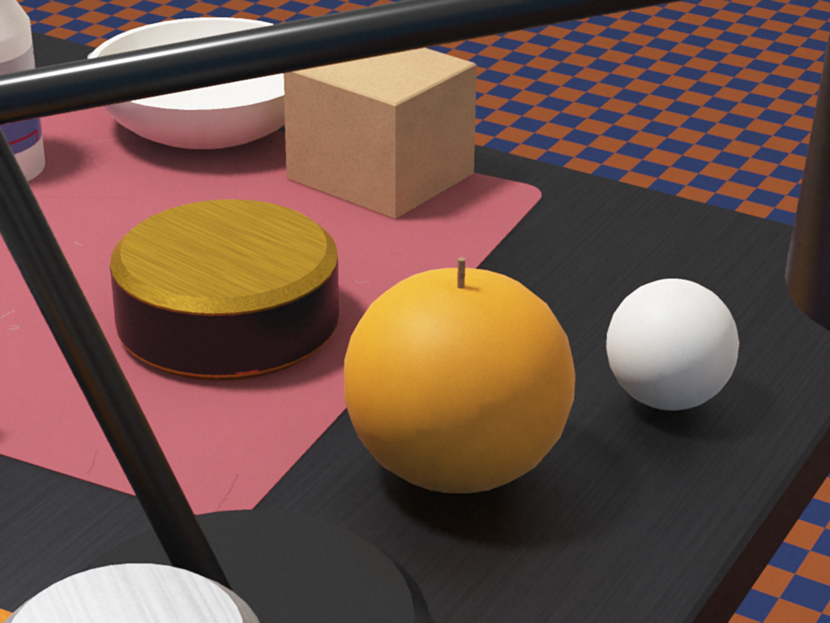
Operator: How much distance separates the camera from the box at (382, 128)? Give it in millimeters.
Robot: 760
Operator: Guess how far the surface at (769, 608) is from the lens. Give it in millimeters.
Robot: 1575
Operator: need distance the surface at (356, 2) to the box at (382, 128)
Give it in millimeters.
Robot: 2090
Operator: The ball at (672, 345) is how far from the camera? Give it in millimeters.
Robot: 625
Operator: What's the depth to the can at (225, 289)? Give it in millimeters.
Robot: 655
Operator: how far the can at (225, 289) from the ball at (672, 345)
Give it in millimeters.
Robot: 160
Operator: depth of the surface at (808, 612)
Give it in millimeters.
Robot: 1570
